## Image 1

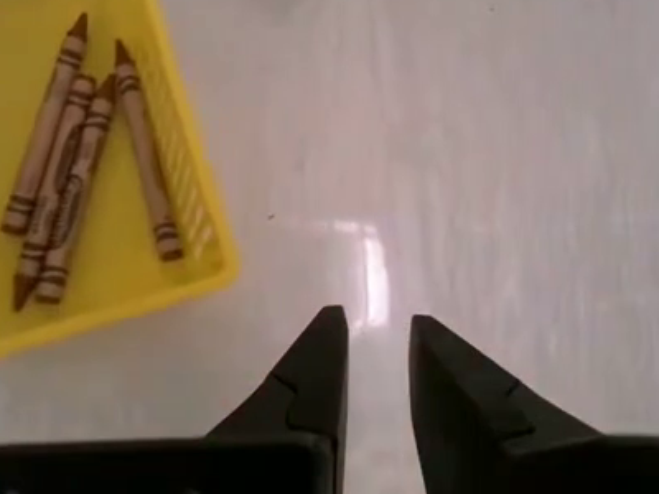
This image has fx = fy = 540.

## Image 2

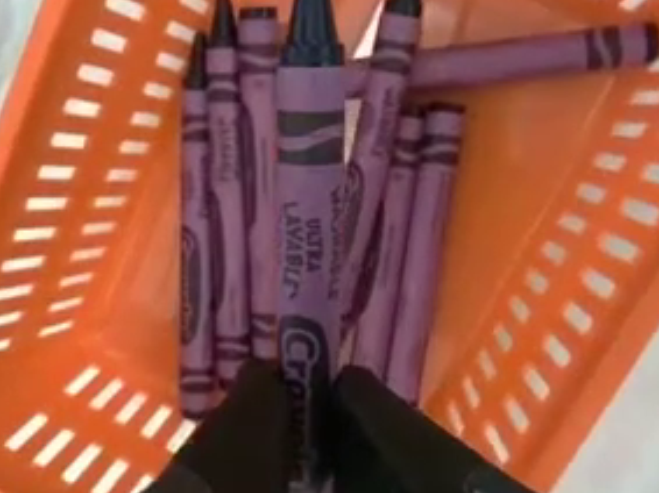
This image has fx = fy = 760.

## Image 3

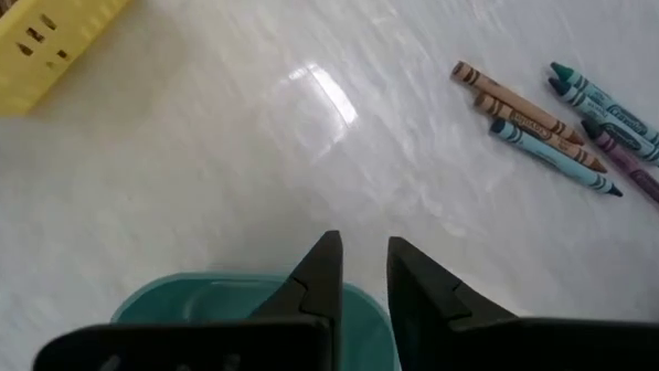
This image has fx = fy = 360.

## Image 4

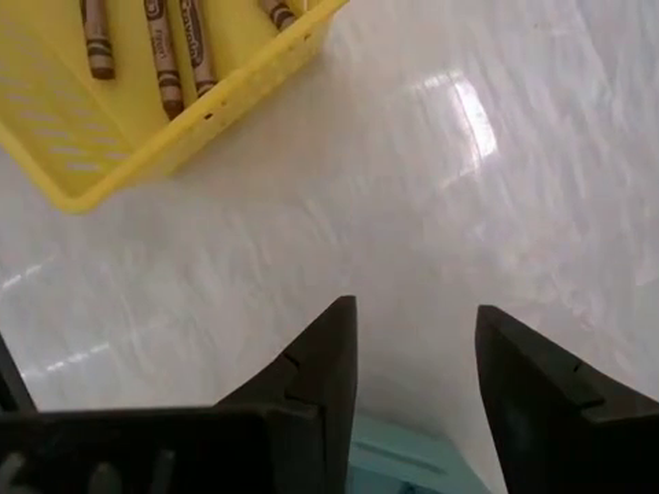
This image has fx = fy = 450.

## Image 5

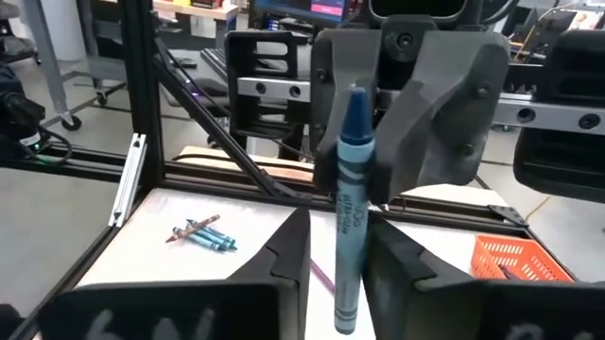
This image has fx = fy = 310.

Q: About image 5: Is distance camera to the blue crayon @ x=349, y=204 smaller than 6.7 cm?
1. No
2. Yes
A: 1.
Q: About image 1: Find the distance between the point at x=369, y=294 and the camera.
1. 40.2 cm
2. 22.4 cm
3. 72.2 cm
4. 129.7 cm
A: 2.
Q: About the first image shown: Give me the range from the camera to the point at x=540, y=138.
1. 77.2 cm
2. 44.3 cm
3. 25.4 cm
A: 3.
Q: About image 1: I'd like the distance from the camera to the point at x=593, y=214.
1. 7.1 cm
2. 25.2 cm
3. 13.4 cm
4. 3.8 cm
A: 2.
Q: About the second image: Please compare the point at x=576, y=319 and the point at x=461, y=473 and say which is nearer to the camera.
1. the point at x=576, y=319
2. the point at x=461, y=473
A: 2.
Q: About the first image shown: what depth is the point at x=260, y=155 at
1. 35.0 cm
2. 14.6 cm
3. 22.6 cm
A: 3.
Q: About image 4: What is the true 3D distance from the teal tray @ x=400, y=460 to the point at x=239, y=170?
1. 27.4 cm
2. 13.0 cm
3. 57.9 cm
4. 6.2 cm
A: 2.
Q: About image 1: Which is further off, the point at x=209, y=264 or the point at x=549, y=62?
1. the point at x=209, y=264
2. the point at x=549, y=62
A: 2.
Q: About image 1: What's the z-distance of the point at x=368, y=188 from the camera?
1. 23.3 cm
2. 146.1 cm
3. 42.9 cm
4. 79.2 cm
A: 1.
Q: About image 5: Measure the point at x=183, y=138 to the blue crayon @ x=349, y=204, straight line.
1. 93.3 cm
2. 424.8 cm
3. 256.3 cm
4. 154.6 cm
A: 3.
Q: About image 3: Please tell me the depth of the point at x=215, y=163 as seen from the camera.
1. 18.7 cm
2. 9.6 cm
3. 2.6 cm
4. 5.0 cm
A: 1.
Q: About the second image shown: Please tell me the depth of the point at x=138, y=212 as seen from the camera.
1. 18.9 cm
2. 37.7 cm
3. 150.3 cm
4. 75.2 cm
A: 1.
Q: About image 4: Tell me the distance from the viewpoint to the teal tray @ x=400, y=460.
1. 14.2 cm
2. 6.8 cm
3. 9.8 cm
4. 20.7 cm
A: 1.
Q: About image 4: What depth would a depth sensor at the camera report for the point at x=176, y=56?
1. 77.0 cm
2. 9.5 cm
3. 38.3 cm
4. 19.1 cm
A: 4.
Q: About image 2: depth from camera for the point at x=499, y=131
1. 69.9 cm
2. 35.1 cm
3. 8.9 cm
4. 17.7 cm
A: 4.
